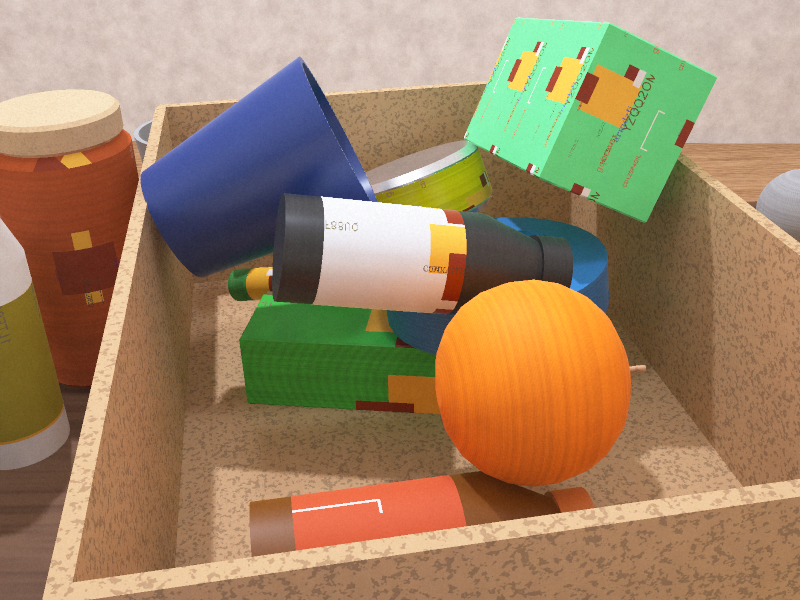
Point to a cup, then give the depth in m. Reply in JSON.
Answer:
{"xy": [250, 172], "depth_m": 0.382}

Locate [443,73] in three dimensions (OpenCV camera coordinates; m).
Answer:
(0.142, -0.740, 2.898)

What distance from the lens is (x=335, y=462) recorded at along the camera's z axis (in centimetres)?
41.7

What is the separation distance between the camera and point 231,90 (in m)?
2.984

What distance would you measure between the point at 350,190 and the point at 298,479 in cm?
13.4

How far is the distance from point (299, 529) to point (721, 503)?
0.147m

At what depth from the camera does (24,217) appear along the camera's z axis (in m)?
0.426

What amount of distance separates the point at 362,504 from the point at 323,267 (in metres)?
0.091

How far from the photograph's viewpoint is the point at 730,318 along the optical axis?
0.391 m

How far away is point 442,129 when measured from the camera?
55.4cm

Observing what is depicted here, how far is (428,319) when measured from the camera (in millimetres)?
405

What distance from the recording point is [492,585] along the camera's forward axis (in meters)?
0.217

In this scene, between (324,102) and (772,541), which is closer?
(772,541)

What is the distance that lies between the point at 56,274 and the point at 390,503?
22.3 centimetres

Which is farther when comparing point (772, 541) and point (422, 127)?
point (422, 127)

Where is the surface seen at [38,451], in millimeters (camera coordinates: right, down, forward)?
(-173, 73, 425)

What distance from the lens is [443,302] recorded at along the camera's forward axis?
36.1cm

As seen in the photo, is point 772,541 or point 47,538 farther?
point 47,538

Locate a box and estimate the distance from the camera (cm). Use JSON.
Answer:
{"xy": [590, 110], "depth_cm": 39.0}
